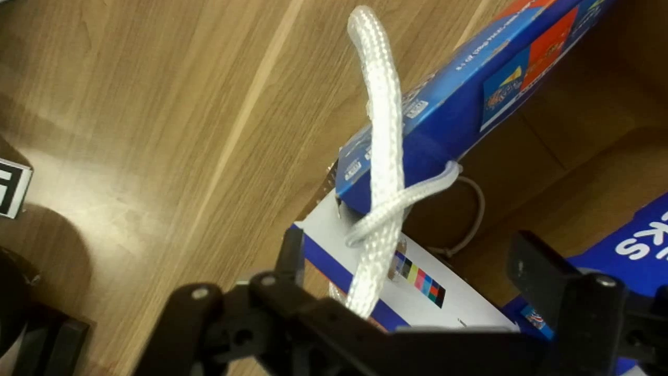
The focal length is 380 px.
which is deeper the surface at (284, 52) or the box at (448, 120)
The surface at (284, 52), it's more distant.
I need the actual distance from the box at (448, 120) to the surface at (310, 255), not the on-screen one. Roughly is fine.
0.09 m or so.
distance camera the surface at (177, 341)
Roughly is fine.
0.09 m or so.
